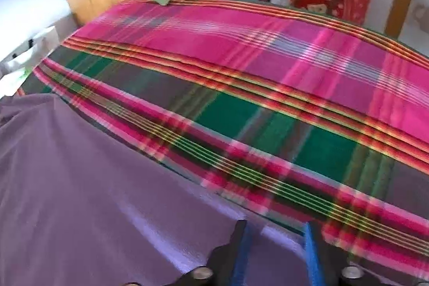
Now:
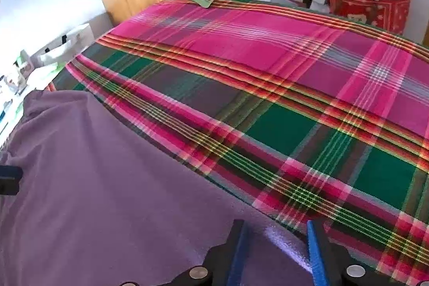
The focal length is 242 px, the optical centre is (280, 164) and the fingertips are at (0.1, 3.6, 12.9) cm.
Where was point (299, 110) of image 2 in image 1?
[244, 97]
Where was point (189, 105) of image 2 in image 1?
[145, 99]
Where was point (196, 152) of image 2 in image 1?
[151, 142]
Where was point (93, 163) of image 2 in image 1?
[61, 160]
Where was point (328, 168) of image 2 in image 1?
[270, 148]
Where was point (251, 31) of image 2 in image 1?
[204, 25]
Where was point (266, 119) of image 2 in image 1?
[213, 107]
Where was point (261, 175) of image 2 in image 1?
[208, 157]
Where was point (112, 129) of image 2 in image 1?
[79, 128]
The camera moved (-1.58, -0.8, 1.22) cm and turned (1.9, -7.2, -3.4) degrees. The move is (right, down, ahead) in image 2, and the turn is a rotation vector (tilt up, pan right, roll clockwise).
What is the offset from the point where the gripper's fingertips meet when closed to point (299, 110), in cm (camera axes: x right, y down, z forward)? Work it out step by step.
Match in image 1: (244, 97)
Lens distortion: too large to triangulate
Depth by eye ≈ 17.6 cm
Right of the camera = (x − centre x) × depth / focal length = (299 − 280) × 17.6 / 242 = 1.4 cm
Down from the camera = (y − centre y) × depth / focal length = (110 − 164) × 17.6 / 242 = -3.9 cm
From the fingertips = (right, down, depth) − fingertips = (1.4, -3.9, 17.6) − (0.1, 3.6, 12.9) = (1.3, -7.5, 4.7) cm
Between the fingers? no
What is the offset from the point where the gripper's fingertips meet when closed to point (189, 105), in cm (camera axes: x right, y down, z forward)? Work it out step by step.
Match in image 1: (145, 99)
Lens distortion: too large to triangulate
Depth by eye ≈ 18.5 cm
Right of the camera ≈ -7.5 cm
Down from the camera ≈ -4.9 cm
From the fingertips = (right, down, depth) − fingertips = (-7.5, -4.9, 18.5) − (0.1, 3.6, 12.9) = (-7.6, -8.5, 5.6) cm
Between the fingers? no
